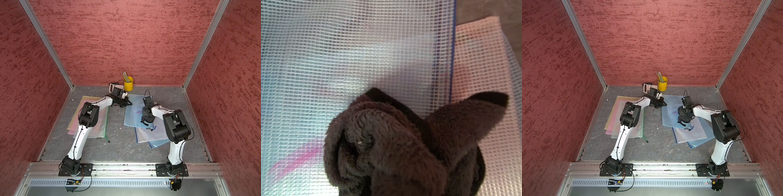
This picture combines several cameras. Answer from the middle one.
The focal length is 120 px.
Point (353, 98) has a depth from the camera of 4 inches.
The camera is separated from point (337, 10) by 5 inches.
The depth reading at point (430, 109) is 4 inches.
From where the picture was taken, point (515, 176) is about 4 inches away.
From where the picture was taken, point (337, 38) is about 4 inches away.
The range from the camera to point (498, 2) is 5 inches.
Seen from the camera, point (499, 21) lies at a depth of 4 inches.
